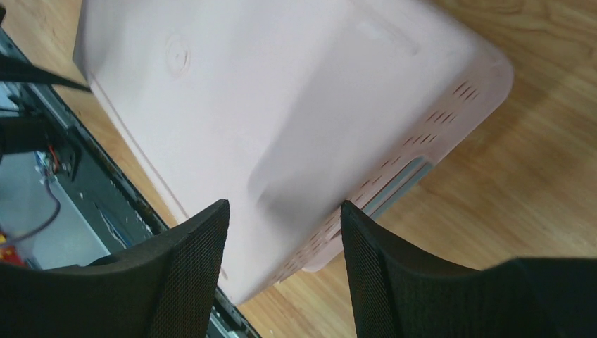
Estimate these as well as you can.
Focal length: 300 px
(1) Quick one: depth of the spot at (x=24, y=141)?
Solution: Somewhere near 19 in.
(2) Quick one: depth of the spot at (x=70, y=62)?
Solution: Somewhere near 17 in.
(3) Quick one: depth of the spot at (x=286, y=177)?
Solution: Somewhere near 6 in.
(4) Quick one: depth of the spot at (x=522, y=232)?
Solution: Somewhere near 7 in.
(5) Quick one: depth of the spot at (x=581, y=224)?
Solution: Somewhere near 7 in.
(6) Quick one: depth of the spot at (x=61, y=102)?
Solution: Somewhere near 19 in.
